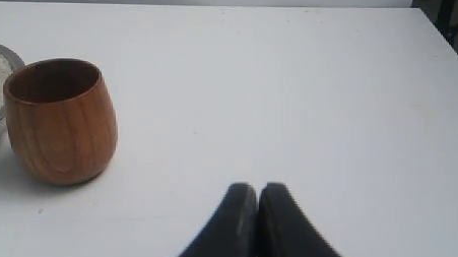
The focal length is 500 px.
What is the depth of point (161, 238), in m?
0.342
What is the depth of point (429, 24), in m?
0.671
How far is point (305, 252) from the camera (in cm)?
8.6
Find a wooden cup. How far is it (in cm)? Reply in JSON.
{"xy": [62, 130], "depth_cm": 34.1}
